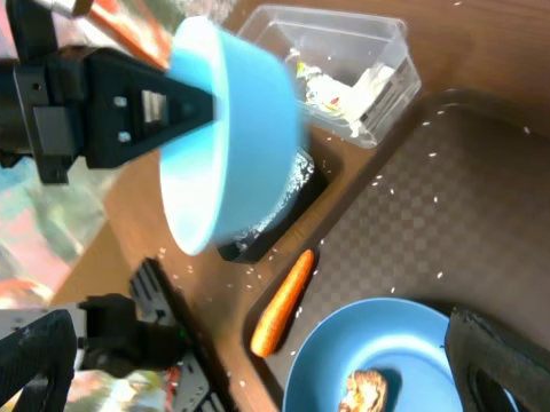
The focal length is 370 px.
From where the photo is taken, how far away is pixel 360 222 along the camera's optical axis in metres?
0.449

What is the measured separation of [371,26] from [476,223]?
0.258m

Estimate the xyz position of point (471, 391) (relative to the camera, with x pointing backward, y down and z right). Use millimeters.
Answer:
(-89, 44, 46)

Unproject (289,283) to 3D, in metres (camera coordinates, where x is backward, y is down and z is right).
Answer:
(-0.453, 0.094, 0.017)

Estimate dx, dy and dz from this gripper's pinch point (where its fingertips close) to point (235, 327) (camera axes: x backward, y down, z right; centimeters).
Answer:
(-41.1, 13.2, -5.1)

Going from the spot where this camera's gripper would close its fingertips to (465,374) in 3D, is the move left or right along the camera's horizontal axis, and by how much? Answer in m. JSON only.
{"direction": "right", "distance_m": 0.050}

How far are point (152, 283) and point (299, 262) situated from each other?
0.299 m

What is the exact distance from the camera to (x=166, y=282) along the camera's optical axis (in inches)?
25.07

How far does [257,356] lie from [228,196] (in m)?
0.363

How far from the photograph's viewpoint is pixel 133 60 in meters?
0.217

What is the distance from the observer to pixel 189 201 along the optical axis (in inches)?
9.33

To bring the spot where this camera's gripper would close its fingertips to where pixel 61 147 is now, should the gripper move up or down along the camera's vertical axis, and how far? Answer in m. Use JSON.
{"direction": "up", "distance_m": 0.065}

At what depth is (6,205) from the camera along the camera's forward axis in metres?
0.842

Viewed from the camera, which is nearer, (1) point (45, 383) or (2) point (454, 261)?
(1) point (45, 383)

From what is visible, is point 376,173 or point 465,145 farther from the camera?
point 376,173

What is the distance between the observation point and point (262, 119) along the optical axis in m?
0.159

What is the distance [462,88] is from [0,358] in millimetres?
484

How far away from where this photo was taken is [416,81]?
457mm

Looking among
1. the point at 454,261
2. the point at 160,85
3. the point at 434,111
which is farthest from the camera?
the point at 434,111

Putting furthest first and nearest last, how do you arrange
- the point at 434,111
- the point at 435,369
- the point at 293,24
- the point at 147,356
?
the point at 293,24
the point at 147,356
the point at 434,111
the point at 435,369

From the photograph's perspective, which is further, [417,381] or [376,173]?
[376,173]

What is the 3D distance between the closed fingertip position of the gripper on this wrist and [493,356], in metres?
0.052

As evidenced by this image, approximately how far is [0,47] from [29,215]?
1.257 feet

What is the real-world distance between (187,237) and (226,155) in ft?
0.280

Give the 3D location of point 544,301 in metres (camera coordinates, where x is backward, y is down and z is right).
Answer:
(-0.312, 0.079, 0.223)

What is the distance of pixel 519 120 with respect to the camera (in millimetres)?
382

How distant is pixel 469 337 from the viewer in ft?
0.291
